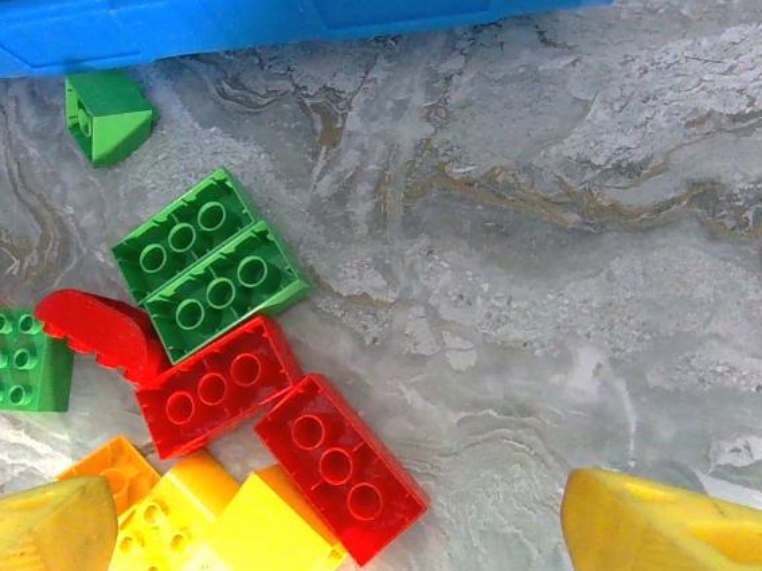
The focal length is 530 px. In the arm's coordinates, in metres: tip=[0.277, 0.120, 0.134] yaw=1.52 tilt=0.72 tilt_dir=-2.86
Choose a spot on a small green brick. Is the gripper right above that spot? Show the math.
Small green brick: pixel (28, 376)
Where the gripper would land: (421, 456)
Offset right in the image ≈ -0.172 m
Offset up in the image ≈ 0.035 m
Image right, in the arm's axes = (cos(yaw), sin(yaw)) = (cos(1.52), sin(1.52)) = (0.051, 0.999)
Image up, in the arm's axes = (-sin(yaw), cos(yaw)) = (-0.999, 0.051)
Move = offset right × image right + offset up × image up = -0.172 × (0.051, 0.999) + 0.035 × (-0.999, 0.051) = (-0.044, -0.170) m
New position = tip + move = (0.277, 0.120) + (-0.044, -0.170) = (0.233, -0.050) m
Distance to move = √((-0.044)² + (-0.170)²) = 0.176 m
Lined up (within 0.02 m)? 0.176 ≥ 0.02, so no
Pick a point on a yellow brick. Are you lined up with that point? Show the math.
Yellow brick: pixel (268, 535)
Where the gripper would land: (421, 456)
Offset right in the image ≈ -0.050 m
Offset up in the image ≈ -0.025 m
Image right, in the arm's axes = (cos(yaw), sin(yaw)) = (cos(1.52), sin(1.52)) = (0.051, 0.999)
Image up, in the arm's axes = (-sin(yaw), cos(yaw)) = (-0.999, 0.051)
Move = offset right × image right + offset up × image up = -0.050 × (0.051, 0.999) + (-0.025) × (-0.999, 0.051) = (0.022, -0.051) m
New position = tip + move = (0.277, 0.120) + (0.022, -0.051) = (0.299, 0.069) m
Distance to move = √(0.022² + (-0.051)²) = 0.056 m
Lined up (within 0.02 m)? 0.056 ≥ 0.02, so no
